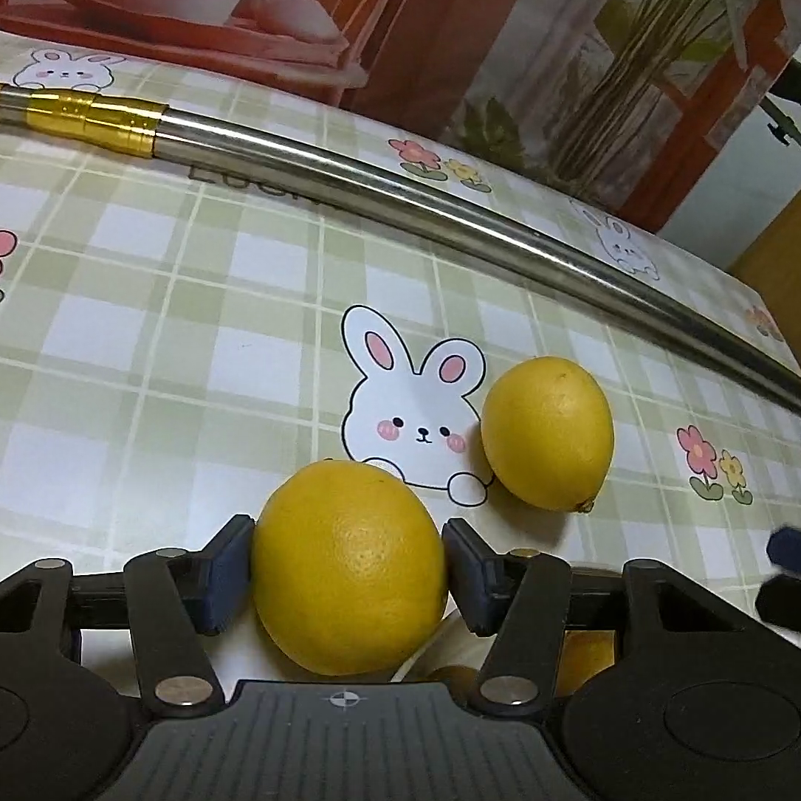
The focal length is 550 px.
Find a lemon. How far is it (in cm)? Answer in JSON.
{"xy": [546, 413], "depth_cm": 18.8}
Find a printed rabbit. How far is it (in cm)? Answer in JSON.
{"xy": [411, 423], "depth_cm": 22.2}
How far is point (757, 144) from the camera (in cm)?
75.7
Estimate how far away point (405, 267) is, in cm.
28.0
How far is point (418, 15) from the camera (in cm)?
47.4
